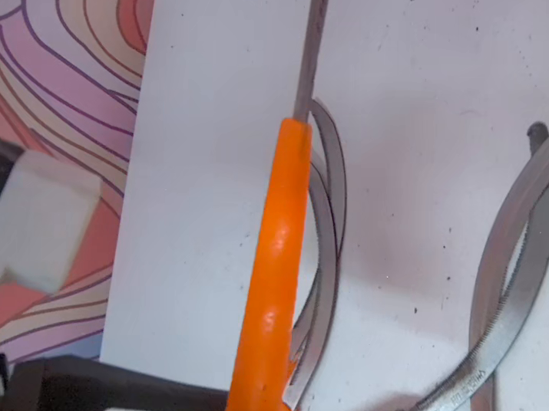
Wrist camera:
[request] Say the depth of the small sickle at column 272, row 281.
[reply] 0.203 metres, roughly.
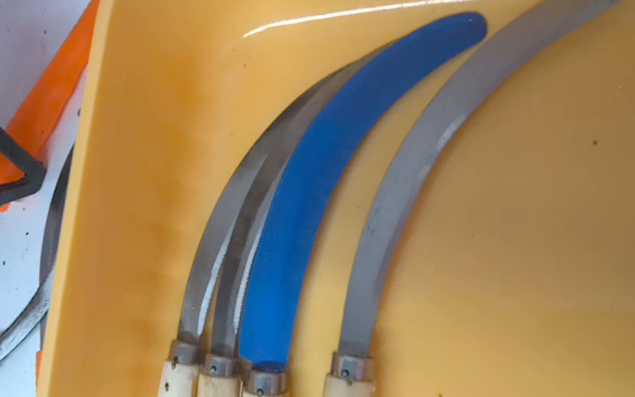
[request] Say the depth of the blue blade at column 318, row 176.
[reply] 0.210 metres, roughly.
